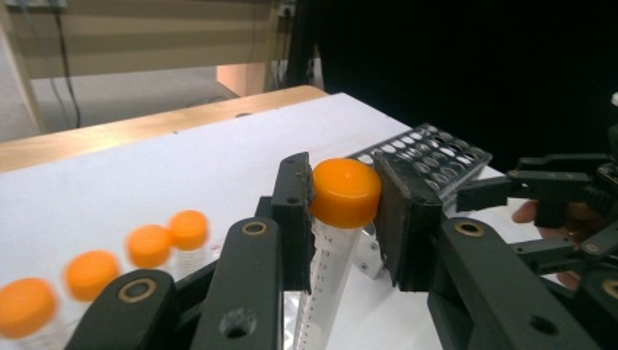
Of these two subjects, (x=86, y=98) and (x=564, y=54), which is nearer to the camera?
(x=564, y=54)

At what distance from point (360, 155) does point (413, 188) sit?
0.279m

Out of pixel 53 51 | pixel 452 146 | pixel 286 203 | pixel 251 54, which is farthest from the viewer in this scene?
pixel 251 54

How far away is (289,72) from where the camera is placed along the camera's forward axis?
162.9cm

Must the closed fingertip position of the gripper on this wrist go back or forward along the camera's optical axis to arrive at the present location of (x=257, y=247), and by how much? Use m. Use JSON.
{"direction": "back", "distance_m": 0.047}

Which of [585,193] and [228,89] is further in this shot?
[228,89]

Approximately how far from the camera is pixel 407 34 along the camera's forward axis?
118.3 cm

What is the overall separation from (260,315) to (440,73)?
1.241m

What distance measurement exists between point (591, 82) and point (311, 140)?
0.820 meters

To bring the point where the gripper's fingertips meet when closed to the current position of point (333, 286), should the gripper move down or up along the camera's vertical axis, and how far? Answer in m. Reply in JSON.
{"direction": "down", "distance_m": 0.037}

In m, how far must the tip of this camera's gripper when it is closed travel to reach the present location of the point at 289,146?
0.379

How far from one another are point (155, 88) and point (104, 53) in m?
0.759

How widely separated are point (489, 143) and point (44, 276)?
3.854ft

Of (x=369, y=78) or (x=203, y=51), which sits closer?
(x=369, y=78)

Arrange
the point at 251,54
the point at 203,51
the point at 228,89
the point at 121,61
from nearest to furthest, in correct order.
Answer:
the point at 121,61
the point at 203,51
the point at 251,54
the point at 228,89

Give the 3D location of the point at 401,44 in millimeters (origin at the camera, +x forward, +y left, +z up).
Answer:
(1218, -365, 502)

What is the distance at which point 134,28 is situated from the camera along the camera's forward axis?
4.428ft

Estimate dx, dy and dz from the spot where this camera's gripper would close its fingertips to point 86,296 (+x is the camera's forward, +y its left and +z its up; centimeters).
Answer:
(2.4, 10.7, -4.7)

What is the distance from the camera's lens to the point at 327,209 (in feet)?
0.321

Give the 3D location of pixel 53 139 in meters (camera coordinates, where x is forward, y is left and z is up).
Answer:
(0.425, 0.345, 0.047)

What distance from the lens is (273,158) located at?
1.488 feet

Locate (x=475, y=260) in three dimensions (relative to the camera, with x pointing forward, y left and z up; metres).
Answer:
(0.061, -0.033, -0.017)

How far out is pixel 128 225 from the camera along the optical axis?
311mm

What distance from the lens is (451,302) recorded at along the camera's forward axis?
0.072 metres

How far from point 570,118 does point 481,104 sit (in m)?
0.244

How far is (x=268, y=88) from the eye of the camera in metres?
1.946

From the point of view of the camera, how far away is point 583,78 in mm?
828
